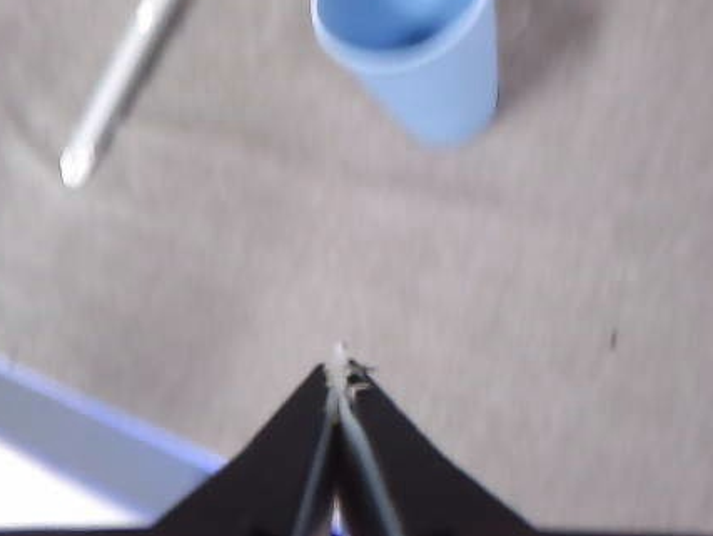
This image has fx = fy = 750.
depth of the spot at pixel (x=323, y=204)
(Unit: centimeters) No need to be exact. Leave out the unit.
43
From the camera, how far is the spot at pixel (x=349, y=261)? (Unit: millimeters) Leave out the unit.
413
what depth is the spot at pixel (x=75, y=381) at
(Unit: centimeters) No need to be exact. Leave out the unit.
44
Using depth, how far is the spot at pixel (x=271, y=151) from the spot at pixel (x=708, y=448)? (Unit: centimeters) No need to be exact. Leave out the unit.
28
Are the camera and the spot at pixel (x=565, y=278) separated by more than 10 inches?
yes
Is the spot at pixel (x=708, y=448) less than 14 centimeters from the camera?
no
